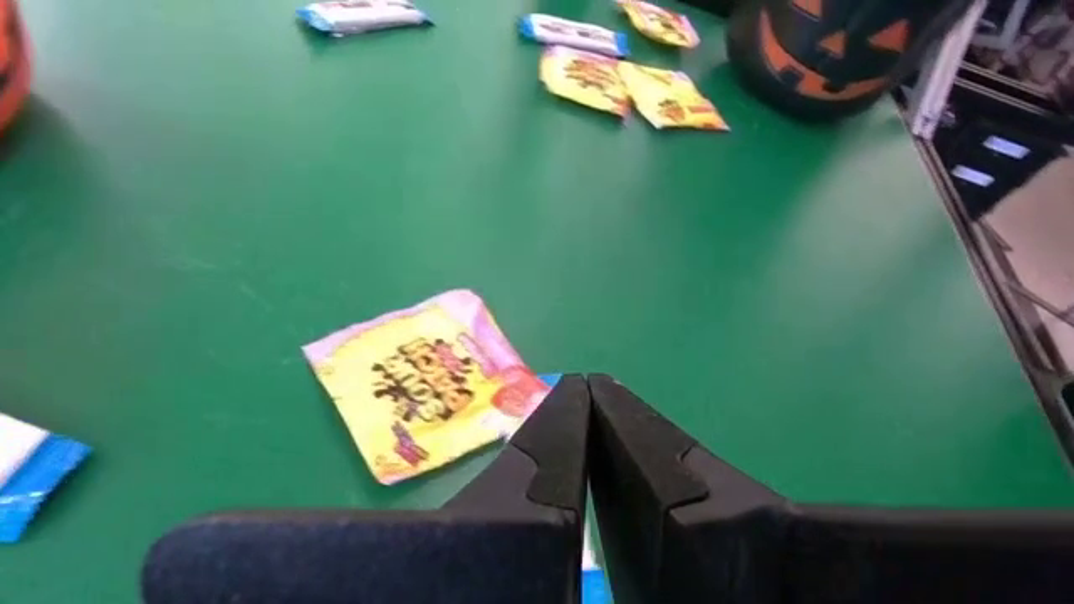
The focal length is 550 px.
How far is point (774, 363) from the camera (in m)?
0.29
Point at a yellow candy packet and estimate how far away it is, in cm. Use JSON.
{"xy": [433, 388], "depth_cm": 22.3}
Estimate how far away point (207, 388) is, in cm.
21.0
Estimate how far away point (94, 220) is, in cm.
24.0
